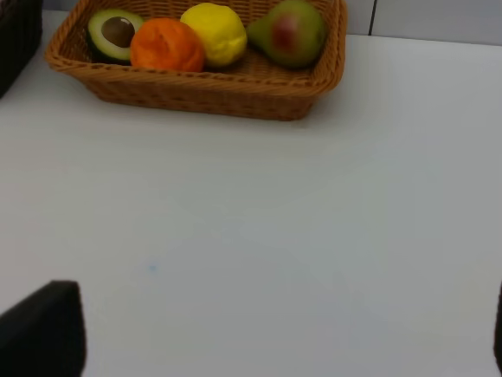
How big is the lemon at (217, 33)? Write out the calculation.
Physical size ≈ 7.0 cm
Edge pixels: (201, 3), (234, 62)
Size in the image = √((234 − 201)² + (62 − 3)²) = 68 px
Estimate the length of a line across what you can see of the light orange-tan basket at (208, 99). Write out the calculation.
Physical size ≈ 28.6 cm
Edge pixels: (55, 33), (344, 57)
Size in the image = √((344 − 55)² + (57 − 33)²) = 290 px
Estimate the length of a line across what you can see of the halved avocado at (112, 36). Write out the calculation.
Physical size ≈ 4.7 cm
Edge pixels: (86, 27), (130, 42)
Size in the image = √((130 − 86)² + (42 − 27)²) = 46 px
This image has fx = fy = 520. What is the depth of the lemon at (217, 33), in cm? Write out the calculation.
Depth = focal length × physical size / size in the image = 520 × 7.0 / 68 = 53.5 cm
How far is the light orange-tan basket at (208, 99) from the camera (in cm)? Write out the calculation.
Depth = focal length × physical size / size in the image = 520 × 28.6 / 290 = 51.3 cm
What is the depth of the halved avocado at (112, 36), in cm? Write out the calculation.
Depth = focal length × physical size / size in the image = 520 × 4.7 / 46 = 53.1 cm
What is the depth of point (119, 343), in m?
0.36
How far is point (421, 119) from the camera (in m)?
0.54
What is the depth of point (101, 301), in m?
0.39
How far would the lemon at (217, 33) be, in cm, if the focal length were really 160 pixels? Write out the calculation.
Depth = focal length × physical size / size in the image = 160 × 7.0 / 68 = 16.5 cm
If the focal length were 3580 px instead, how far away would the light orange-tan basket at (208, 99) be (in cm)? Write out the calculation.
Depth = focal length × physical size / size in the image = 3580 × 28.6 / 290 = 353.1 cm
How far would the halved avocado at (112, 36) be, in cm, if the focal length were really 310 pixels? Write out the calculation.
Depth = focal length × physical size / size in the image = 310 × 4.7 / 46 = 31.7 cm
